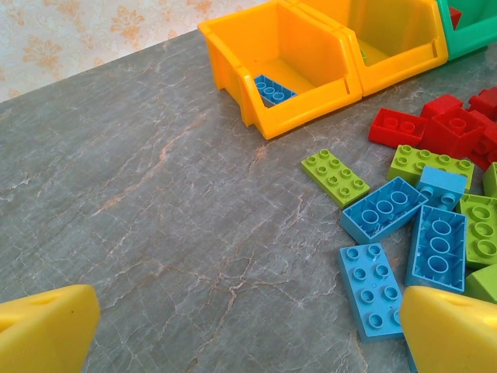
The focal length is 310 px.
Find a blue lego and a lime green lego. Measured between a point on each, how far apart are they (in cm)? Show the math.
Blue lego: pixel (375, 217), depth: about 24.6 cm
Lime green lego: pixel (323, 167), depth: about 29.4 cm
Gap across the image: about 5.3 cm
Depth gap = 29.4 - 24.6 = 4.8 cm
Total distance = sqrt(gap across the image^2 + depth gap^2) = sqrt(5.3^2 + 4.8^2) = 7.2 cm
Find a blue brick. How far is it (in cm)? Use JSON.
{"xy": [443, 186], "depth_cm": 24.1}
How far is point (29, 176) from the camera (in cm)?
35.9
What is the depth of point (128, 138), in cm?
37.9
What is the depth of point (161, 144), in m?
0.36
